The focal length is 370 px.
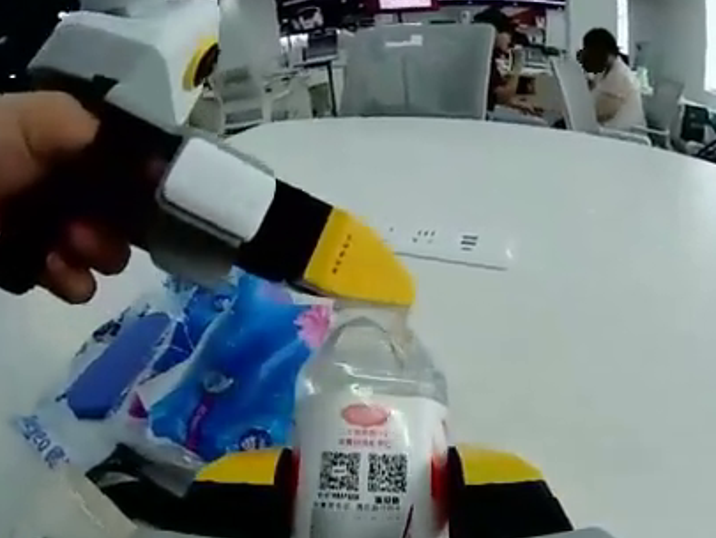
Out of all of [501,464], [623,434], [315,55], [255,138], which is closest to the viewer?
[501,464]

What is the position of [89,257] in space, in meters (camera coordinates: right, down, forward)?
(-0.087, -0.004, 0.099)

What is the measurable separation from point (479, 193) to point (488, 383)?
0.955 feet

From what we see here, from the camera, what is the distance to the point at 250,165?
0.095 metres

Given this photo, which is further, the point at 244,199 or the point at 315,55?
the point at 315,55

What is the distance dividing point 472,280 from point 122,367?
0.286m

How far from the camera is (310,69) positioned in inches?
142.62

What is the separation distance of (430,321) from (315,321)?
0.269 ft

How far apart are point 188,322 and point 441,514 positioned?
20.2 centimetres

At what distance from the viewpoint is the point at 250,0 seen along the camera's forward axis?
4327 millimetres

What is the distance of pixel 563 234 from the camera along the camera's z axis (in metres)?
0.344

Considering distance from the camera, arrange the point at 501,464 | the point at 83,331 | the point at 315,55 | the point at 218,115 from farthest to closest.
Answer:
1. the point at 315,55
2. the point at 218,115
3. the point at 83,331
4. the point at 501,464

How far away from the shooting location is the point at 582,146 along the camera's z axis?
608 mm

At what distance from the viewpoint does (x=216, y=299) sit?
245 mm

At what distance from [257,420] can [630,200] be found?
1.648ft

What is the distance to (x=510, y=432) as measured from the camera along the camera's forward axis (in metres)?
0.180

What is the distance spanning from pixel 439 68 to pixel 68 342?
1009 mm

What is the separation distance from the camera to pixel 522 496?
0.230 feet

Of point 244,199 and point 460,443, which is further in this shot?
point 460,443

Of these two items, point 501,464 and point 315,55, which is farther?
point 315,55

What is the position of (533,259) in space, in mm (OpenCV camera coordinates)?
(158, -10, 313)

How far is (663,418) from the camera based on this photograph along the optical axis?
15.9 centimetres

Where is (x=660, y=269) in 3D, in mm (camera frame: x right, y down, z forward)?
(293, -2, 277)
